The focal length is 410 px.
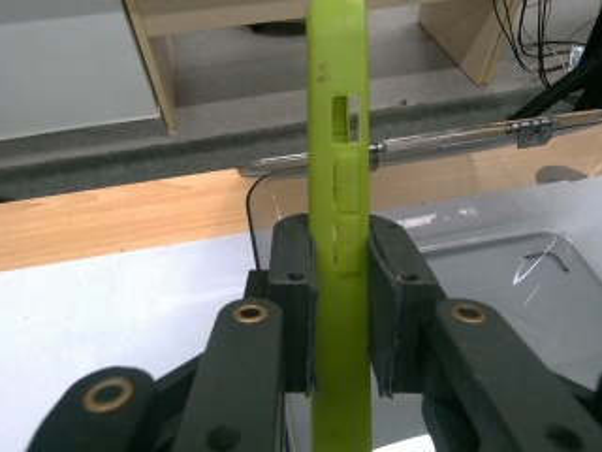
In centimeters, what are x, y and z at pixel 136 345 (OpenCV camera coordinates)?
(-10.4, 7.6, 25.6)

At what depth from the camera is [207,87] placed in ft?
5.27

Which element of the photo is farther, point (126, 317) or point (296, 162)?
point (126, 317)

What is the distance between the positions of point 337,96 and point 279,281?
44 millimetres

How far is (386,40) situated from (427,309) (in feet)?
6.59

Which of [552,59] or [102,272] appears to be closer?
[102,272]

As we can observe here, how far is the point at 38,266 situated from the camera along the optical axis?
0.30m

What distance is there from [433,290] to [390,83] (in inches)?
66.73

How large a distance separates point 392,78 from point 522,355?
1748 millimetres

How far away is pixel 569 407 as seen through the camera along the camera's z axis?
0.05m

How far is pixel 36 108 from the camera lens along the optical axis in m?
1.25

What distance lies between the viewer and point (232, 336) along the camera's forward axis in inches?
2.59

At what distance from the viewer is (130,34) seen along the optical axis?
45.02 inches

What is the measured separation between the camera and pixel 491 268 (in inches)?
11.28

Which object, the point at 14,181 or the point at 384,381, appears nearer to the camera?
the point at 384,381

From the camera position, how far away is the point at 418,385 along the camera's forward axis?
8.1 centimetres

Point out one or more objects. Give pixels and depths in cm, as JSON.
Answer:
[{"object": "green phone case", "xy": [339, 189], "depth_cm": 9.4}]

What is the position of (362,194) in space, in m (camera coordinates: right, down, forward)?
(0.014, -0.007, 0.095)
